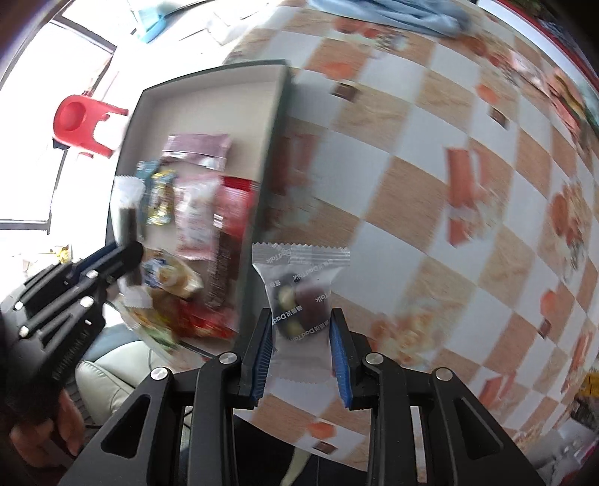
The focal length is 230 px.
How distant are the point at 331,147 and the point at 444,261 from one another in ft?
0.431

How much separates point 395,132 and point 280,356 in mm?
187

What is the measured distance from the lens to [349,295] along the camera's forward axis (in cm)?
17.3

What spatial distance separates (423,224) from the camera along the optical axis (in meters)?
0.160

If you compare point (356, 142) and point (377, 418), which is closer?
point (377, 418)

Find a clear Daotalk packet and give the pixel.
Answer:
(299, 294)

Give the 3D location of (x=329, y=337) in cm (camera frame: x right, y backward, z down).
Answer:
(1.4, -10.7, 4.3)

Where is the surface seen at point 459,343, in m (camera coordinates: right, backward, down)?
(0.141, -0.154, 0.082)

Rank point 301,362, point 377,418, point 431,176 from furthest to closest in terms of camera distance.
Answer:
point 431,176 > point 301,362 > point 377,418

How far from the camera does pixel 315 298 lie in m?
0.105

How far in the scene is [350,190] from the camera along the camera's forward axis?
0.171m

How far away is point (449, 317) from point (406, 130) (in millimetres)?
162

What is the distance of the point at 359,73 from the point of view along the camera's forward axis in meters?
0.165

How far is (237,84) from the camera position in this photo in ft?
0.595

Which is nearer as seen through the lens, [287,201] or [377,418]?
[377,418]

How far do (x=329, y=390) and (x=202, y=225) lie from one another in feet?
0.608

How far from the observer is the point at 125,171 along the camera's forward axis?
198mm

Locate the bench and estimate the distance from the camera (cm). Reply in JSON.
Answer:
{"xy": [412, 178], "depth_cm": 16.1}

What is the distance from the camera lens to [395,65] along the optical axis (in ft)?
0.513
